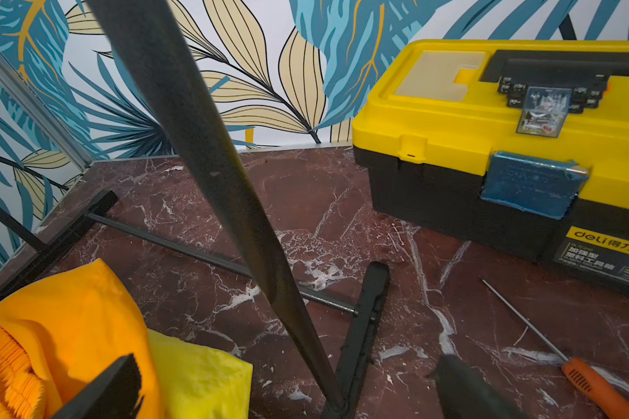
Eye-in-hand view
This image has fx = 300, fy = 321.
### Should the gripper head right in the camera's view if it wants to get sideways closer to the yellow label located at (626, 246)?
Yes

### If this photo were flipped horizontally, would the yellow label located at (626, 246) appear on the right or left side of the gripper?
Left

